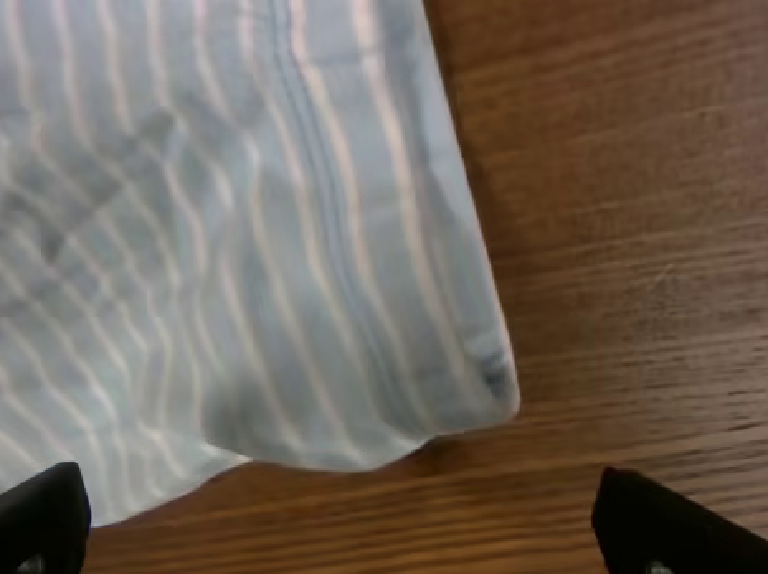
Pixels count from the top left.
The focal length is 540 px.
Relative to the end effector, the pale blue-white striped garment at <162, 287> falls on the left.
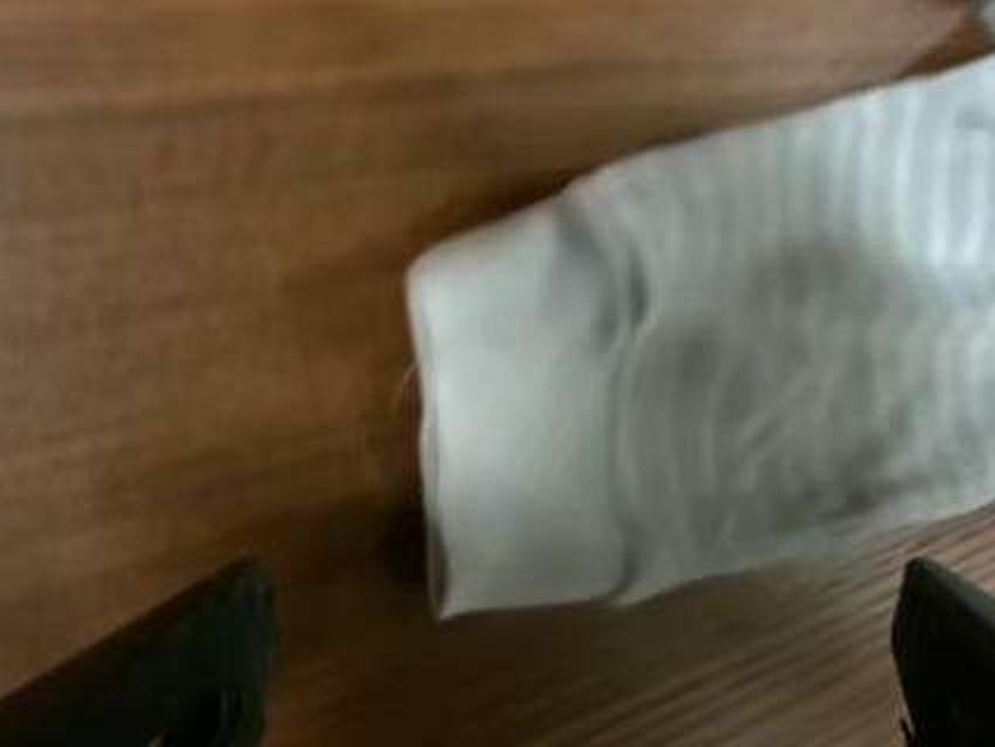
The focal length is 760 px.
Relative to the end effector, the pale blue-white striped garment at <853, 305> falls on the right.
